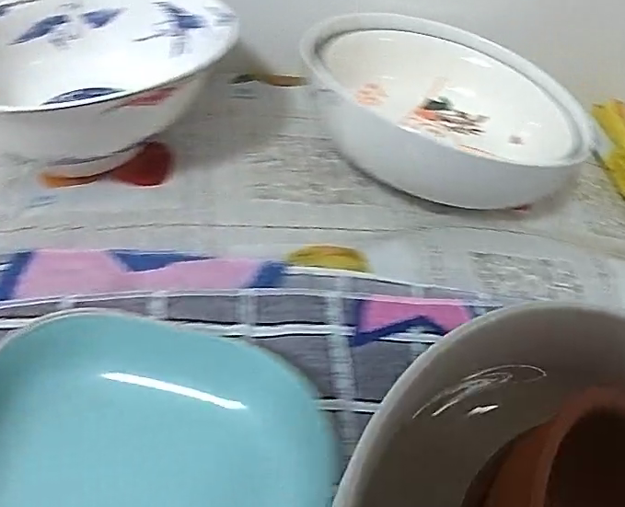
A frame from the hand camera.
How much distance separates the camera from the surface at 110,244? (in inches) Tell me briefly.
That's 11.4 in.
How much distance separates the camera from the surface at 43,78? (in inches) Tell me briefly.
Roughly 14.0 in.
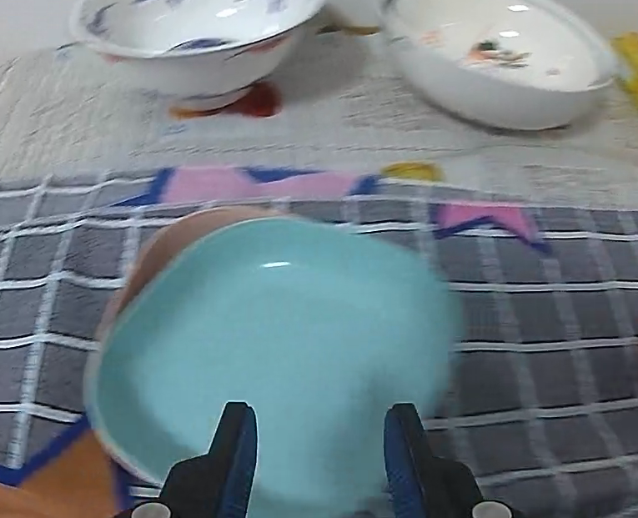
How much distance separates the camera from the surface at 187,454? (in inches) Tell me briefly.
That's 8.3 in.
How much distance separates the camera from the surface at 18,428? (in inches) Tell me briefly.
Roughly 8.1 in.
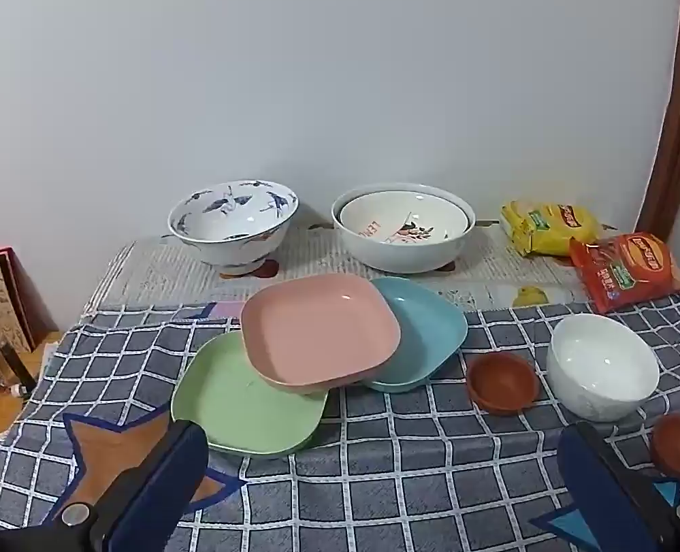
How much distance separates the camera from the surface at 293,399? (in inches) Tell me briefly.
That's 14.8 in.
How much distance separates the camera from the surface at 227,96? (in inches) Tell me briefly.
Roughly 22.5 in.
